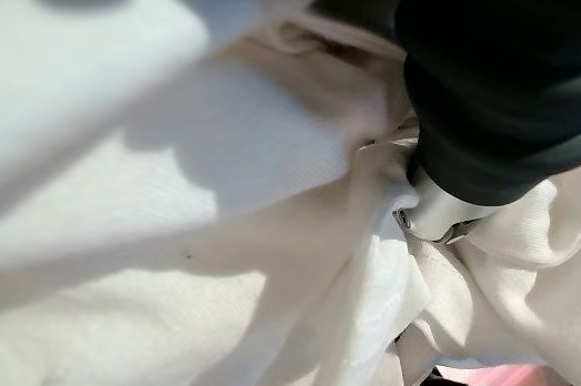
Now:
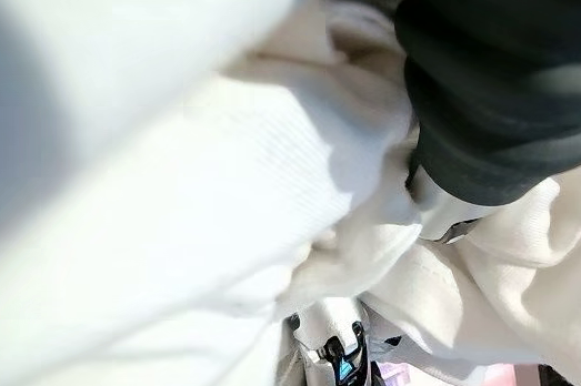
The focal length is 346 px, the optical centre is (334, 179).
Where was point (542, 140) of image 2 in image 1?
on the gripper
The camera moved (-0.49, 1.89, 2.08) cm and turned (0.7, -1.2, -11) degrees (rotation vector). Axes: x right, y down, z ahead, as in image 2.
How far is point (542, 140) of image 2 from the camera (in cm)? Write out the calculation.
Match in image 1: it moves with the camera, so can't triangulate
Estimated depth: about 7.1 cm
